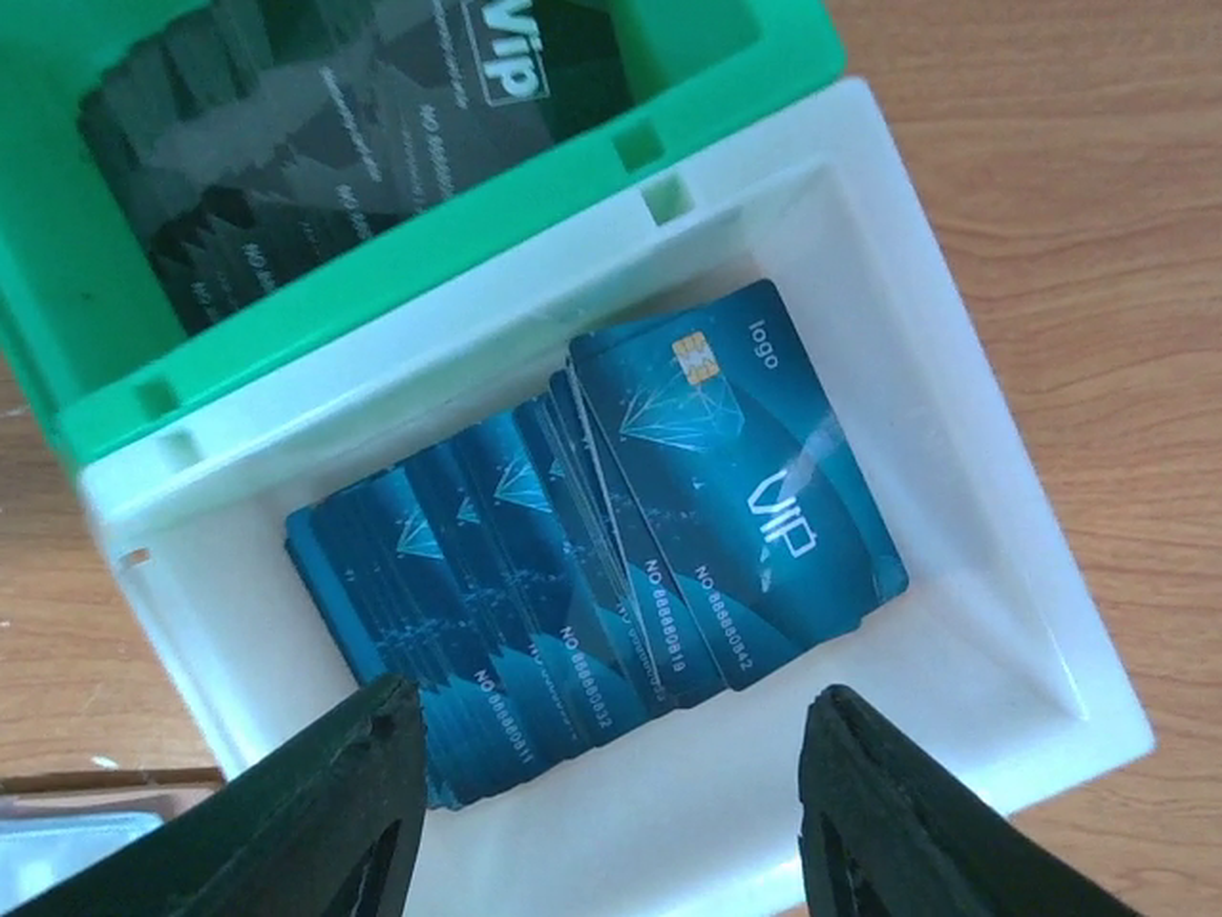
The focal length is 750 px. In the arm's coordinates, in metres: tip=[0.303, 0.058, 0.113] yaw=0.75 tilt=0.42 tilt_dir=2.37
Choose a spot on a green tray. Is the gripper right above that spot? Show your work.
Green tray: pixel (749, 56)
Going straight down, the gripper lands at: (632, 568)
Gap right in the picture ≈ 0.020 m
Gap up in the picture ≈ 0.092 m
Picture right, in the arm's axes = (cos(yaw), sin(yaw)) = (cos(0.75), sin(0.75)) = (0.732, 0.682)
Picture up, in the arm's axes = (-sin(yaw), cos(yaw)) = (-0.682, 0.732)
Move = gap right × picture right + gap up × picture up = 0.020 × (0.732, 0.682) + 0.092 × (-0.682, 0.732) = (-0.048, 0.081) m
New position = tip + move = (0.303, 0.058) + (-0.048, 0.081) = (0.255, 0.139) m
Distance to move = √((-0.048)² + 0.081²) = 0.094 m
Lined up (within 0.02 m)? 0.094 ≥ 0.02, so no
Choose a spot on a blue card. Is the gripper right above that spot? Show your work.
Blue card: pixel (711, 409)
Going straight down, the gripper lands at: (632, 568)
Gap right in the picture ≈ 0.019 m
Gap up in the picture ≈ 0.037 m
Picture right, in the arm's axes = (cos(yaw), sin(yaw)) = (cos(0.75), sin(0.75)) = (0.732, 0.682)
Picture up, in the arm's axes = (-sin(yaw), cos(yaw)) = (-0.682, 0.732)
Move = gap right × picture right + gap up × picture up = 0.019 × (0.732, 0.682) + 0.037 × (-0.682, 0.732) = (-0.011, 0.040) m
New position = tip + move = (0.303, 0.058) + (-0.011, 0.040) = (0.292, 0.098) m
Distance to move = √((-0.011)² + 0.040²) = 0.041 m
Lined up (within 0.02 m)? 0.041 ≥ 0.02, so no
